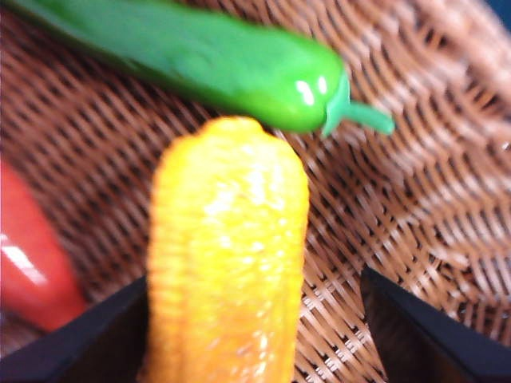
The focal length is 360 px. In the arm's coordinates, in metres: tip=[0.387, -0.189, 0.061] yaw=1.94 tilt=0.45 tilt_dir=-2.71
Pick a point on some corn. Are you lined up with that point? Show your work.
Corn: pixel (227, 255)
Where the gripper would land: (264, 279)
Error right in the picture: about -0.008 m
Error up in the picture: about 0.010 m
Picture right, in the arm's axes = (cos(yaw), sin(yaw)) = (cos(1.94), sin(1.94)) = (-0.361, 0.933)
Picture up, in the arm's axes = (-sin(yaw), cos(yaw)) = (-0.933, -0.361)
Move = error right * picture right + error up * picture up = -0.008 * (-0.361, 0.933) + 0.010 * (-0.933, -0.361) = (-0.006, -0.011) m
Target = tip + move = (0.387, -0.189) + (-0.006, -0.011) = (0.381, -0.200) m
Length of the move = sqrt((-0.006)^2 + (-0.011)^2) = 0.013 m
Lined up (within 0.02 m)? 0.013 < 0.02, so yes
